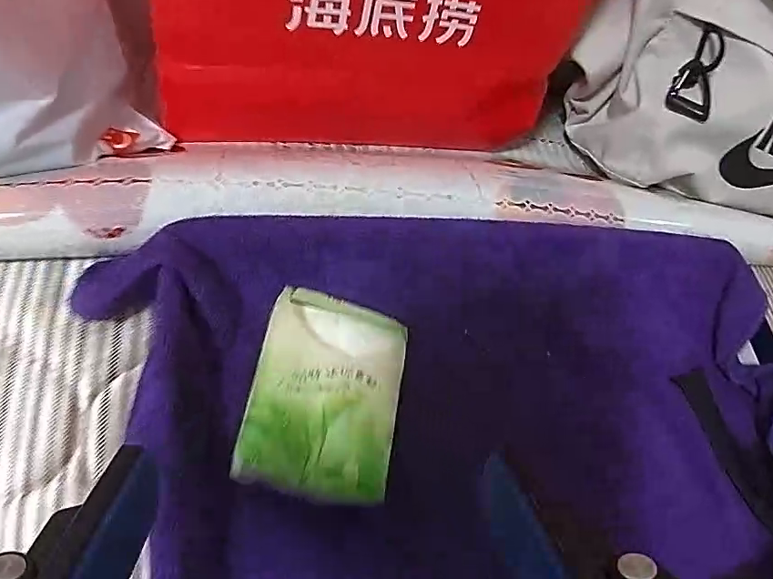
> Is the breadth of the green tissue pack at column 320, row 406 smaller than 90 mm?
Yes.
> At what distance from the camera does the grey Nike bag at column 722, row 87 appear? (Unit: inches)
10.5 in.
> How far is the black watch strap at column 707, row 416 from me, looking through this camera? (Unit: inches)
9.8 in.
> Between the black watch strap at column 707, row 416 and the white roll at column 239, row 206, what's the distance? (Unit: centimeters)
26.7 cm.
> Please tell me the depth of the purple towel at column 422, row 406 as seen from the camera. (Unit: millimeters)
231 mm.
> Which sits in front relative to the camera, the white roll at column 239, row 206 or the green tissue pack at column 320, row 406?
The green tissue pack.
